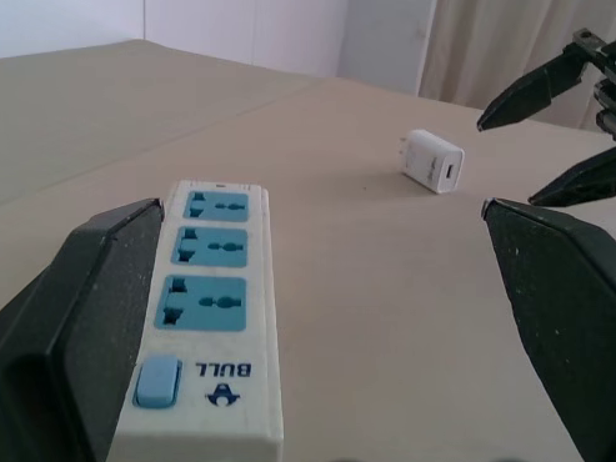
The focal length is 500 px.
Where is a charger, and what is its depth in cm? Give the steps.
Position in the image: (434, 160)
Opposite edges: (404, 148), (459, 176)
Size in pixels = sqrt((459 - 404)^2 + (176 - 148)^2) = 62 px
Actual size: about 5.0 cm
Distance = focal length * actual size / size in pixels = 500 * 5.0 / 62 = 40.3 cm
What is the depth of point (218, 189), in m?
0.278
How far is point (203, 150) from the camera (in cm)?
43.9
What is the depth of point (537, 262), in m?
0.084
